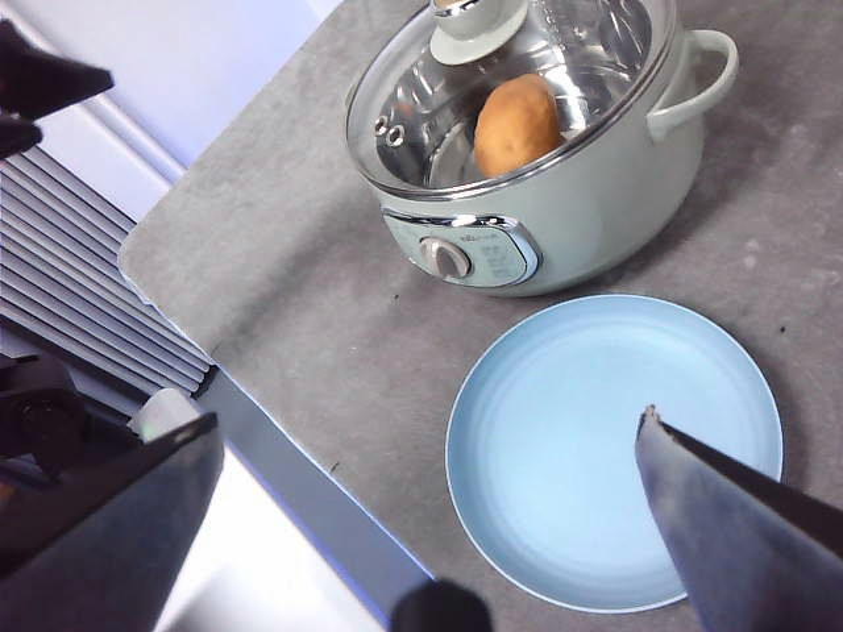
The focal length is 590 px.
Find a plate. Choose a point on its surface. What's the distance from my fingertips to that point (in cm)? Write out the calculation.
Where the fingertips would meet: pixel (431, 428), depth ≈ 13.4 cm
Plate: pixel (613, 449), depth ≈ 37.5 cm
Ahead = object depth − fingertip depth = 37.5 − 13.4 = 24.1 cm
Right of the fingertips ≈ 11.4 cm
Down from the fingertips ≈ 6.0 cm
Total distance = √(ahead² + right² + down²) = √(24.1² + 11.4² + 6.0²) = 27.3 cm
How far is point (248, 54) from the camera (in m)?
1.449
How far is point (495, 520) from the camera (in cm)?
38.1
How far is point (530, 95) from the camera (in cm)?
43.4
